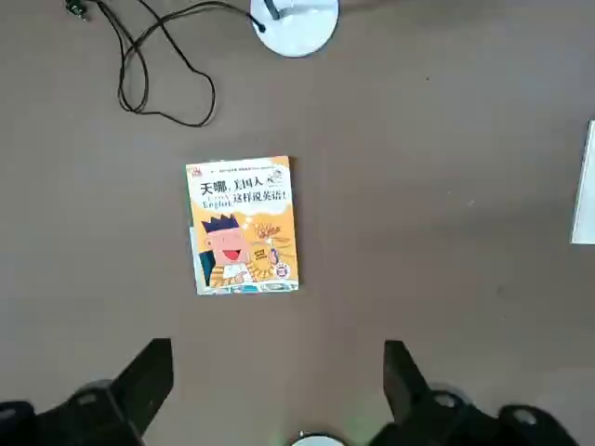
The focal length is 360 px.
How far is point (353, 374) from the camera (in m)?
0.708
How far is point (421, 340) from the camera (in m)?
0.688
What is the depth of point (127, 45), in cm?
60.5
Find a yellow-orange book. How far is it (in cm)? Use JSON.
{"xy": [243, 231], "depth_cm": 63.8}
